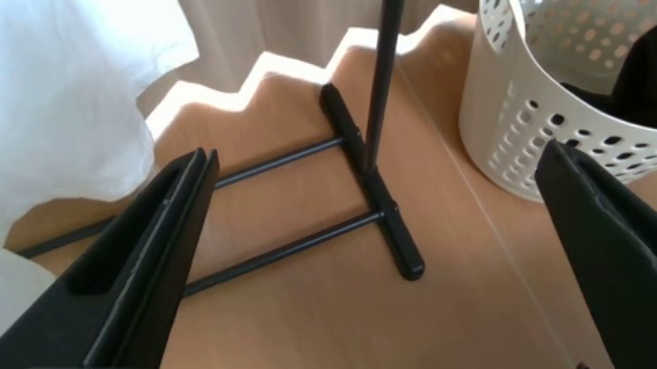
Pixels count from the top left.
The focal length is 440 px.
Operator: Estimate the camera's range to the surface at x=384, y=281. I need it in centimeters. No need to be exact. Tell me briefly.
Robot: Approximately 75cm.
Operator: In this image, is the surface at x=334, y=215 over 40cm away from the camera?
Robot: Yes
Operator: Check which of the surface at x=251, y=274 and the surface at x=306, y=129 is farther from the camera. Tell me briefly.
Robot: I'd go with the surface at x=306, y=129.
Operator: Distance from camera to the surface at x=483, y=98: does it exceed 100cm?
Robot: No
